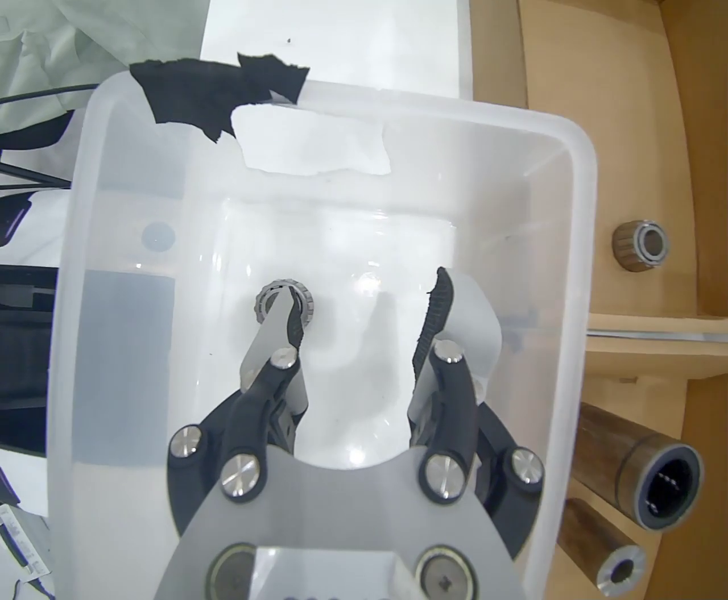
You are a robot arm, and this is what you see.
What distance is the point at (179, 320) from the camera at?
18.6 centimetres
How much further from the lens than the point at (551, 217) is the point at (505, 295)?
2.8 centimetres
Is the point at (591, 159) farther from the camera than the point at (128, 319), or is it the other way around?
the point at (128, 319)
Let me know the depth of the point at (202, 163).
15.2 centimetres
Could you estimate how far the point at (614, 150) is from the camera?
19.7 centimetres
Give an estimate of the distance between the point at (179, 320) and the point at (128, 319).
6.3 centimetres
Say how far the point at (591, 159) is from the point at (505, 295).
6.8 centimetres
